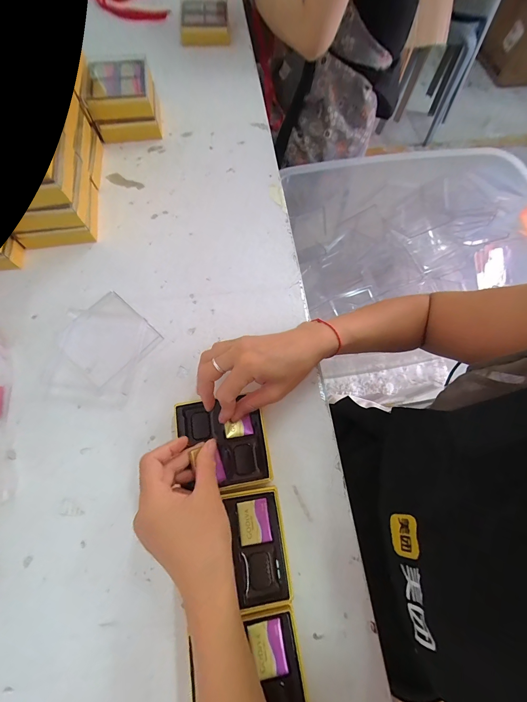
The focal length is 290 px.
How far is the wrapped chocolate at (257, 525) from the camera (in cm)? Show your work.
Edges: (250, 500), (257, 544)
True size ~ 4.5 cm
Size in the image = sqrt((257 - 250)**2 + (544 - 500)**2) = 45 px
Distance from the camera = focal length * true size / size in the image = 290 * 4.5 / 45 = 29.0 cm
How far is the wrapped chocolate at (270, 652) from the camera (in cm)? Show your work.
Edges: (263, 620), (272, 678)
True size ~ 5.2 cm
Size in the image = sqrt((272 - 263)**2 + (678 - 620)**2) = 59 px
Distance from the camera = focal length * true size / size in the image = 290 * 5.2 / 59 = 25.6 cm
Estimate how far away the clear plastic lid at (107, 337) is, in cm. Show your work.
Edges: (115, 292), (54, 387)
True size ~ 14.4 cm
Size in the image = sqrt((115 - 54)**2 + (387 - 292)**2) = 113 px
Distance from the camera = focal length * true size / size in the image = 290 * 14.4 / 113 = 37.0 cm
